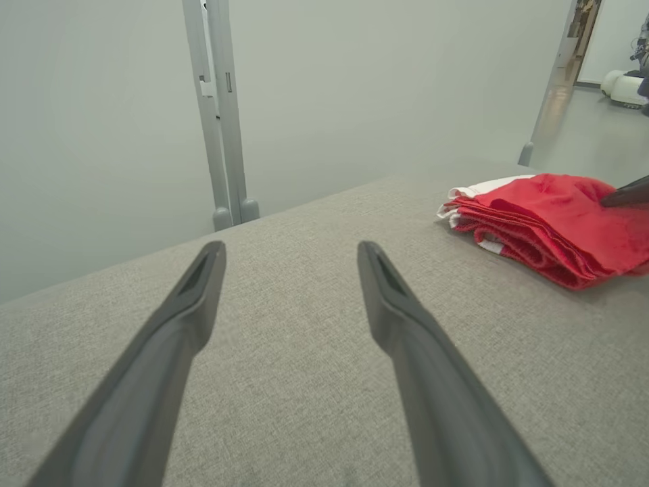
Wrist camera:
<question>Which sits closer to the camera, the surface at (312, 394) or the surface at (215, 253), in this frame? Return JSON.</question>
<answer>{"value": "surface at (215, 253)"}</answer>
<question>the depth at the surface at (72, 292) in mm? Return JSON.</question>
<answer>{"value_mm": 283}</answer>
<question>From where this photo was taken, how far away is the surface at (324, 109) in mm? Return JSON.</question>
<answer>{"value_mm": 745}</answer>
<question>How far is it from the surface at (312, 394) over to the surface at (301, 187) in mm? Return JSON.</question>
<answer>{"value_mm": 651}</answer>
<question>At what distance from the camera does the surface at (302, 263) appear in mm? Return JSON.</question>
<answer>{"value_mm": 314}</answer>
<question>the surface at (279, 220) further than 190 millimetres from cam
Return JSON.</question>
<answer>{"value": true}</answer>
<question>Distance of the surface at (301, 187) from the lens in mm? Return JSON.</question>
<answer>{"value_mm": 810}</answer>
